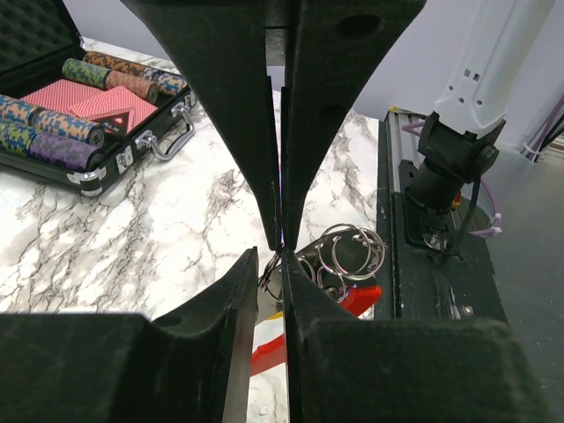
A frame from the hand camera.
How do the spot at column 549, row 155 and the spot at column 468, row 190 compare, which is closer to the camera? spot at column 468, row 190
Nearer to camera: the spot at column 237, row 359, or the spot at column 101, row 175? spot at column 237, row 359
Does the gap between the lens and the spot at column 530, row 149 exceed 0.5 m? yes
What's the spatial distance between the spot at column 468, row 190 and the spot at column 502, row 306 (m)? 0.225
